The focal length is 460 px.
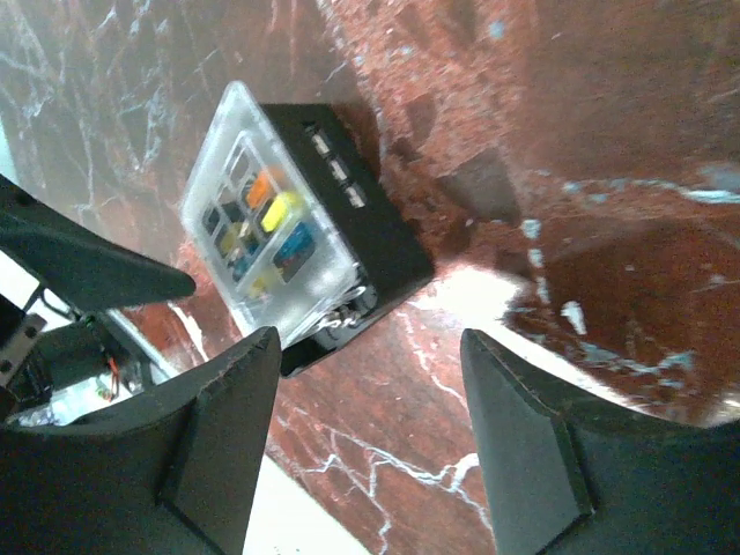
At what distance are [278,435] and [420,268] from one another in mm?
185

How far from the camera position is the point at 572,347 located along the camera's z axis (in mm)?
141

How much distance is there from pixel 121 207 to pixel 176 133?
0.430ft

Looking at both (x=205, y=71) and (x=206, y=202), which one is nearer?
(x=206, y=202)

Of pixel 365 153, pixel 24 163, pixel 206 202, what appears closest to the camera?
pixel 365 153

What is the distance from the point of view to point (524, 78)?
0.128m

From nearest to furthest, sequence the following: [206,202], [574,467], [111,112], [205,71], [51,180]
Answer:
1. [574,467]
2. [206,202]
3. [205,71]
4. [111,112]
5. [51,180]

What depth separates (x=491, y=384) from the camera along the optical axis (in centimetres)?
11.1

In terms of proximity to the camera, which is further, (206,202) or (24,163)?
(24,163)

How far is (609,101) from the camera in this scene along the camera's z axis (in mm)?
115

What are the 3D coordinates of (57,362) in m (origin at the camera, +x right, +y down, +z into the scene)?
(-0.306, 0.079, 0.434)

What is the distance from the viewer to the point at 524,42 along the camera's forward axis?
0.410 ft

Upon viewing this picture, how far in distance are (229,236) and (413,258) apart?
3.18 inches

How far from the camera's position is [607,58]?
113 millimetres

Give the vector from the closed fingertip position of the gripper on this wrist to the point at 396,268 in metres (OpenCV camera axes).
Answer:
(0.013, -0.022, 0.007)

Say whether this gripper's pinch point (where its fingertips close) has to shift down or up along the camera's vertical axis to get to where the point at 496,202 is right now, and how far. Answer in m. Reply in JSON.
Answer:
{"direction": "up", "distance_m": 0.043}

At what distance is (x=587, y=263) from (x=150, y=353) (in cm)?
40.5

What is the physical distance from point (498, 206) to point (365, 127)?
2.41 inches

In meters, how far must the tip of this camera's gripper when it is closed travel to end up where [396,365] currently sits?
0.056

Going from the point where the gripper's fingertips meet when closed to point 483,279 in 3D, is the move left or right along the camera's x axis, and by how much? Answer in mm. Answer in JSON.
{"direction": "right", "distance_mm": 44}

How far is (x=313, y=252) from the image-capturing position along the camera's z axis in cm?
15.7

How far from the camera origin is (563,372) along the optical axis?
0.146 m

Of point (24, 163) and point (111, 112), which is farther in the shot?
point (24, 163)

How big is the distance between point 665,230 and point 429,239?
0.246 ft

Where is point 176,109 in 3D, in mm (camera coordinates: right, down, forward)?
(-115, -100, 263)

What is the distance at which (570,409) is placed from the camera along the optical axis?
0.254ft

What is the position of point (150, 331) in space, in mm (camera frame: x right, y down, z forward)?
(-200, 45, 406)
